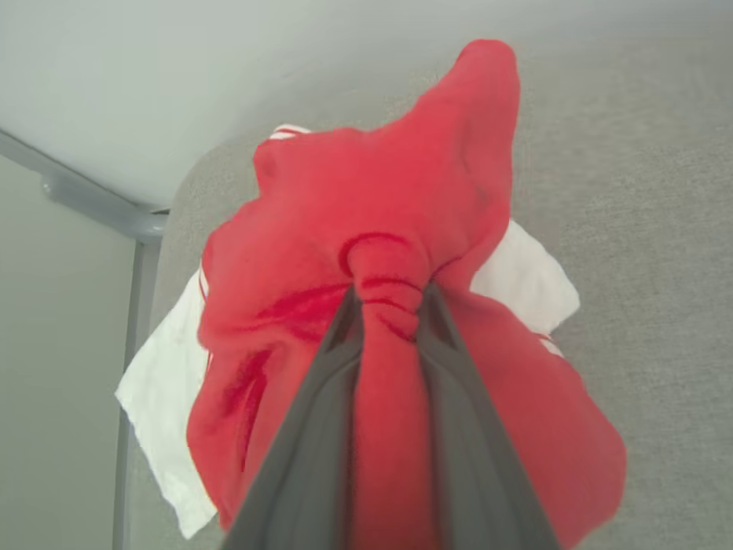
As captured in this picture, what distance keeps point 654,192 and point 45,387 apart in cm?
72.1

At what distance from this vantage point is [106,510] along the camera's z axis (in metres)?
0.618

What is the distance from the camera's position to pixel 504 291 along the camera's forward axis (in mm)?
183

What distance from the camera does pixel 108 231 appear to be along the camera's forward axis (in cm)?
66.4

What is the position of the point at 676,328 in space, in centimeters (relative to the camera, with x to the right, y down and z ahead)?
(15.5, 2.7, 17.7)

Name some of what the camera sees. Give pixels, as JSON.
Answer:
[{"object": "garment", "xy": [409, 175]}]

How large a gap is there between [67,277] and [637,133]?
0.717 meters

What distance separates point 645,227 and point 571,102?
0.332ft

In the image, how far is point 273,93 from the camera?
1.503ft

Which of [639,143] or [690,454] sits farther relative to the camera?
[639,143]

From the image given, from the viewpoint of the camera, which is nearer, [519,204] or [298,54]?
[519,204]

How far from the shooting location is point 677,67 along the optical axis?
228 mm

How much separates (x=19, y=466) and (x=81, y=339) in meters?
0.177

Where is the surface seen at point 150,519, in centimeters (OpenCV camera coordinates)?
(-13.4, 15.2, 24.9)

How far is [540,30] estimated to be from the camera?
1.226 ft

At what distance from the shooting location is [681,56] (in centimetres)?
23.1

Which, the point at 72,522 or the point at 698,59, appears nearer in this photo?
the point at 698,59

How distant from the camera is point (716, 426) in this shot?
160 millimetres
